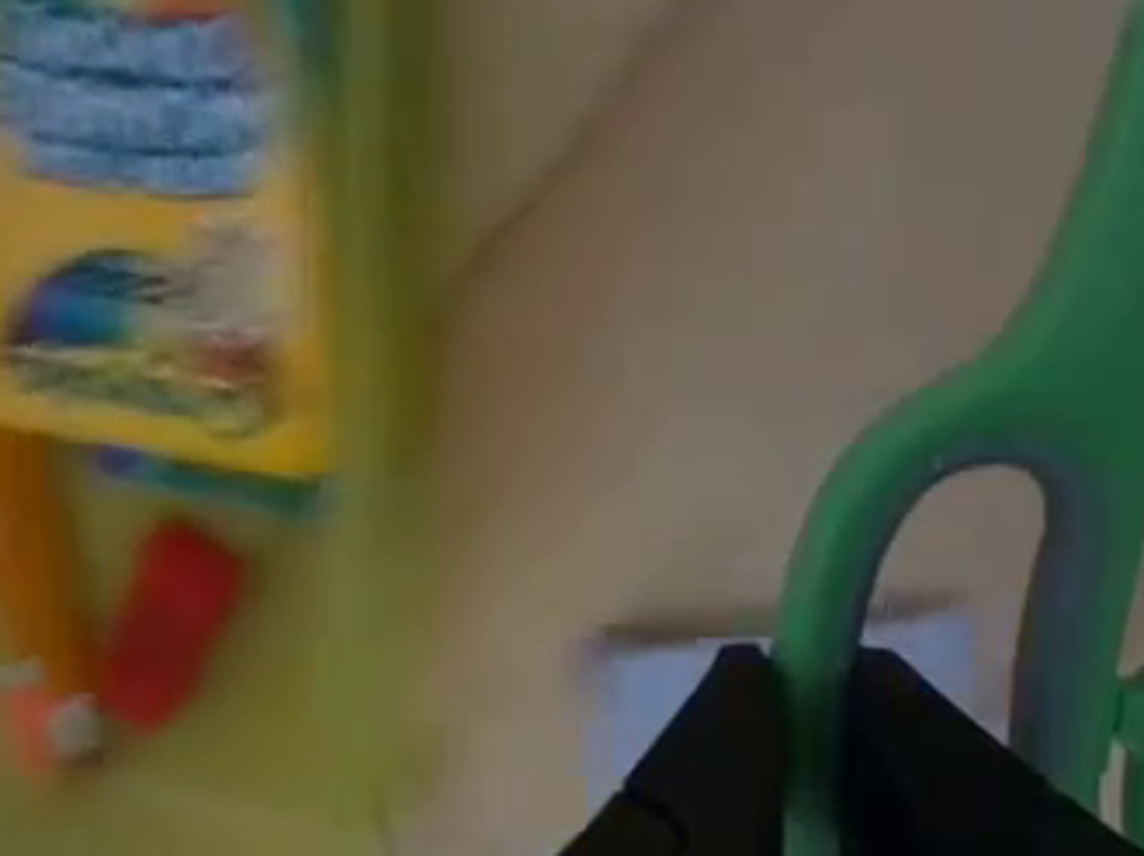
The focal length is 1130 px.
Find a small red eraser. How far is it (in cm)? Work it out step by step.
Pixel: (185, 594)
Opposite edges: (121, 605), (208, 649)
Span in pixels = √((208 − 121)² + (649 − 605)²) = 97 px
Physical span ≈ 1.9 cm
Depth = focal length × physical span / span in pixels = 1130 × 1.9 / 97 = 22.1 cm
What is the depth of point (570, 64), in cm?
18.4
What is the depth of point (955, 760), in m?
0.08
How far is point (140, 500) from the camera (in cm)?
21.7
